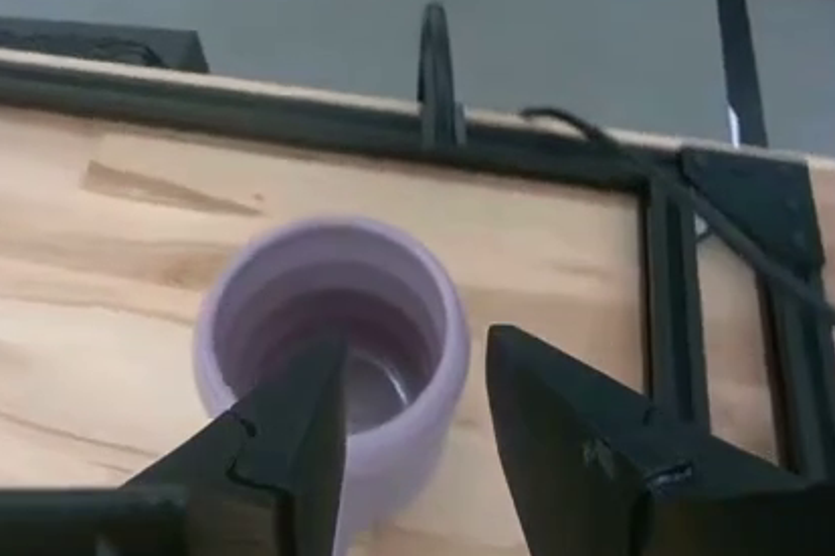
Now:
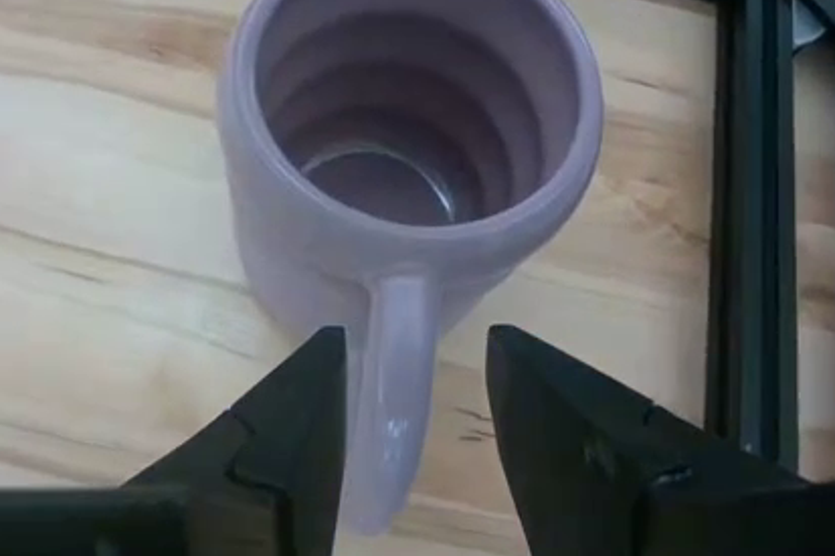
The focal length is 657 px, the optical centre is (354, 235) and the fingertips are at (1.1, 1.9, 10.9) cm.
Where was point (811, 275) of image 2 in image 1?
[741, 430]
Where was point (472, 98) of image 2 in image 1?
[401, 314]
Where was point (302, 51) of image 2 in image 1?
[261, 295]
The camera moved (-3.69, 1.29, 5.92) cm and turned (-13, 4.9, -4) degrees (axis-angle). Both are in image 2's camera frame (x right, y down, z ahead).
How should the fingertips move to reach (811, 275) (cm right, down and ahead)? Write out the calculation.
Match in image 1: (741, 430)
Lens distortion: small
Corrected for the turn = (741, 430) rotated by (13, -4.9, 4) degrees = (646, 293)
Disparity in x = 646 - 811 = -165 px
Pixels from centre = 646 - 354 = 292 px
Depth = (focal length · move right - pixels from centre · move ahead) / disparity = (657 · (-3.69) - 292 · 5.92) / (-165) = (-2424.33 - 1728.64) / (-165) = -4152.97 / (-165) = 25.2 cm
Right of the camera ≈ 17.7 cm
Down from the camera ≈ 1.6 cm
From the fingertips = (right, down, depth) - fingertips = (17.7, 1.6, 25.2) - (1.1, 1.9, 10.9) = (16.6, -0.3, 14.3) cm
Would the fingertips close on that exact spot? no
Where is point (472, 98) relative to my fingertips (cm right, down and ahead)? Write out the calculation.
Match in image 1: (401, 314)
Lens distortion: small
Corrected for the turn = (401, 314) rotated by (13, -4.9, 4) degrees = (344, 165)
Disparity in x = 344 - 472 = -128 px
Pixels from centre = 344 - 354 = -10 px
Depth = (focal length · move right - pixels from centre · move ahead) / disparity = (657 · (-3.69) - (-10) · 5.92) / (-128) = (-2424.33 - (-59.2)) / (-128) = -2365.13 / (-128) = 18.5 cm
Right of the camera = (x - centre x) · depth / focal length = (472 - 354) · 18.5 / 657 = 3.3 cm
Down from the camera = (y - centre y) · depth / focal length = (98 - 235) · 18.5 / 657 = -3.9 cm
From the fingertips = (right, down, depth) - fingertips = (3.3, -3.9, 18.5) - (1.1, 1.9, 10.9) = (2.2, -5.8, 7.6) cm
Would the fingertips close on that exact spot? no
